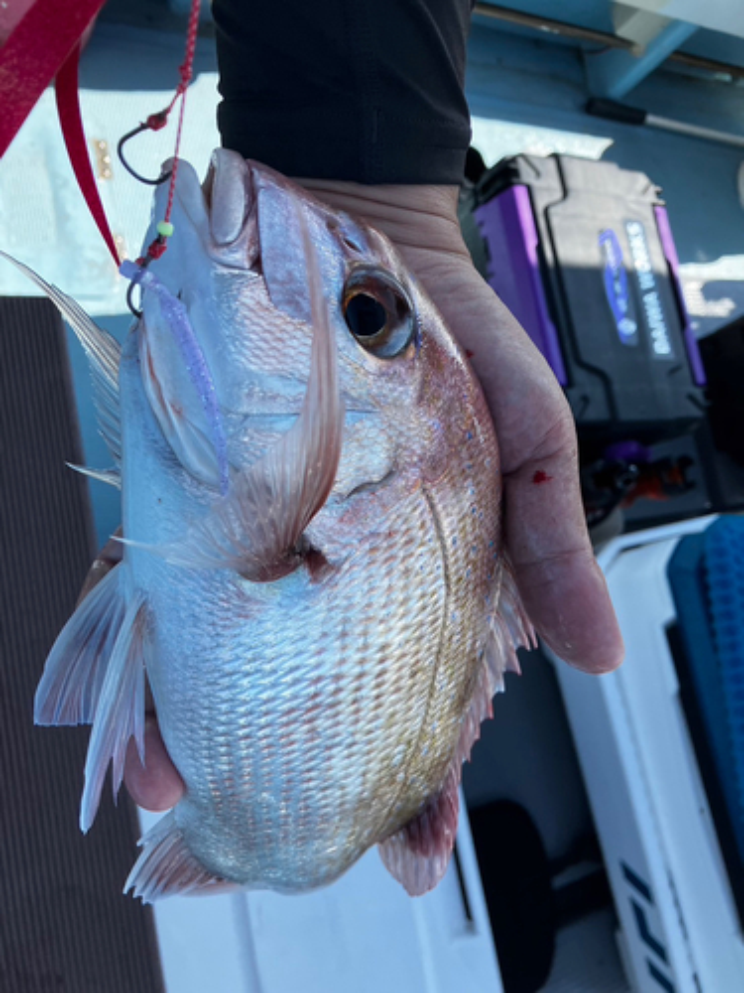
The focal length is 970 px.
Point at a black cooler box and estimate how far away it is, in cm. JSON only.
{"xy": [592, 290], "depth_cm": 67.0}
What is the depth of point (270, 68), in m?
0.413
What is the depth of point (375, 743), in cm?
33.3
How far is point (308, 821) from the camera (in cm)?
34.0
